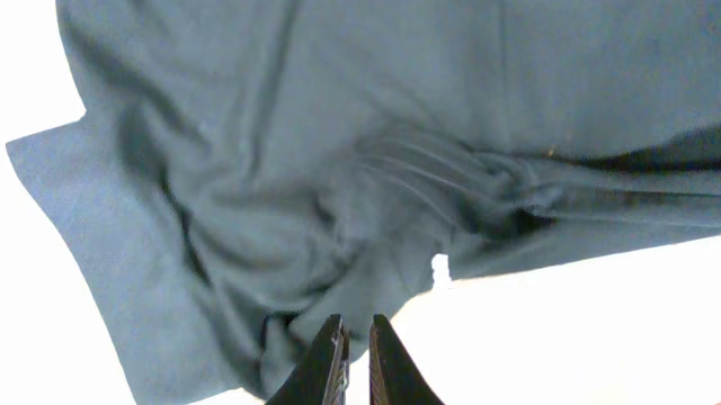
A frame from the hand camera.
whether the spot at (662, 44) is farther from the viewer than the spot at (336, 352)
(yes/no)
=> yes
